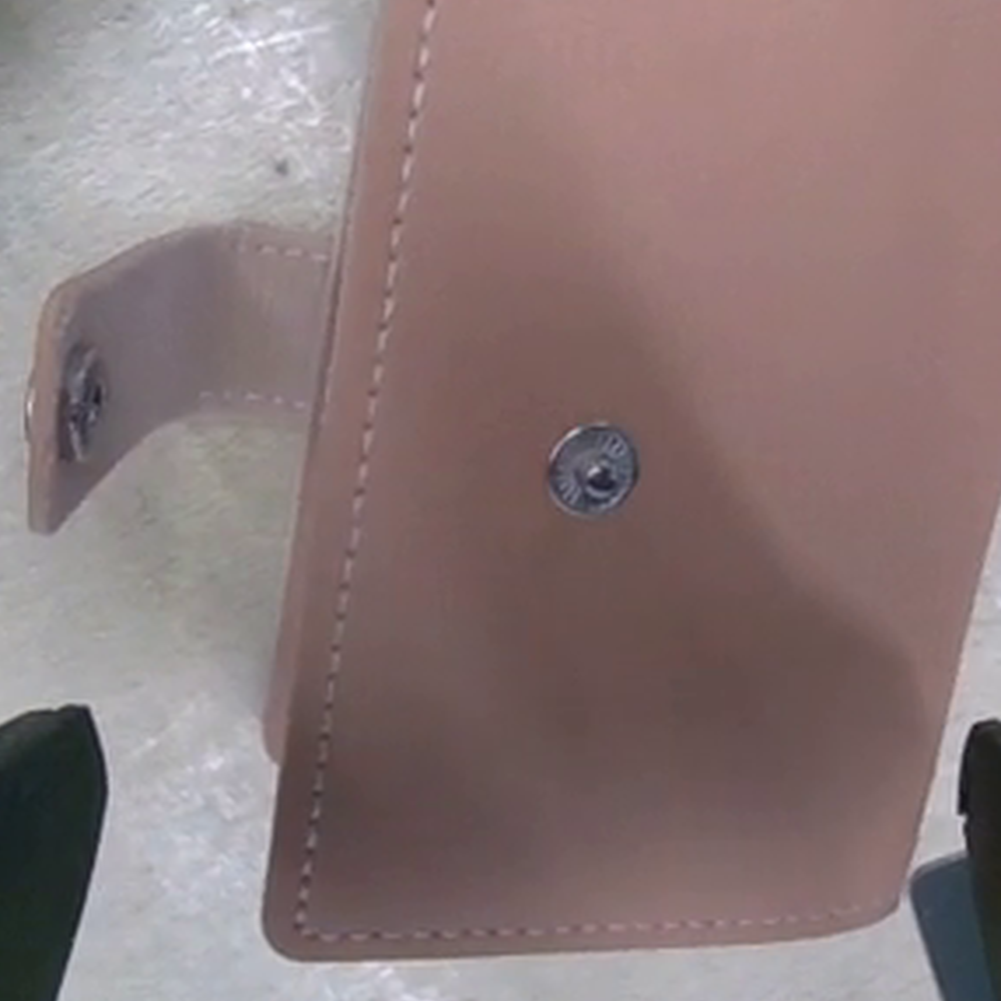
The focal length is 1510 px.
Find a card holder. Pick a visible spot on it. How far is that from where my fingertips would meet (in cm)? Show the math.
Where the fingertips would meet: pixel (526, 760), depth ≈ 14.8 cm
Card holder: pixel (652, 351), depth ≈ 13.4 cm
Ahead = object depth − fingertip depth = 13.4 − 14.8 = -1.4 cm
Right of the fingertips ≈ 1.2 cm
Down from the fingertips ≈ -3.9 cm
Total distance = √(ahead² + right² + down²) = √((-1.4)² + 1.2² + (-3.9)²) = 4.3 cm
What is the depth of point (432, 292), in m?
0.127
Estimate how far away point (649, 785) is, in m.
0.149
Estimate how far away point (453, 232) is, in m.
0.125
